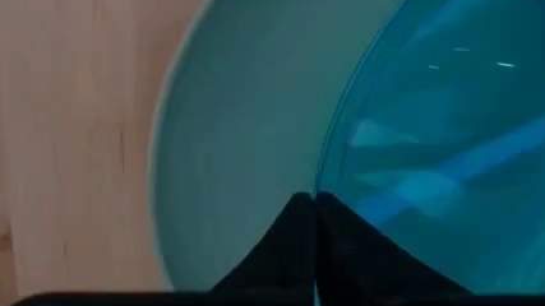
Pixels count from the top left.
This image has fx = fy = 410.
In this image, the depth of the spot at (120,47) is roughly 16 cm.
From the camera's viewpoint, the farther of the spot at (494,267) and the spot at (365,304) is the spot at (494,267).
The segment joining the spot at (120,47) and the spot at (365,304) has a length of 14 cm.
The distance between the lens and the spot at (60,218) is 17 cm.
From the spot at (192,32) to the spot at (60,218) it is 9 cm.
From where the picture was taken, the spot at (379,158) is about 16 cm away.
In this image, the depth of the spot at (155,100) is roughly 16 cm.
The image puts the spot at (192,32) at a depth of 16 cm.
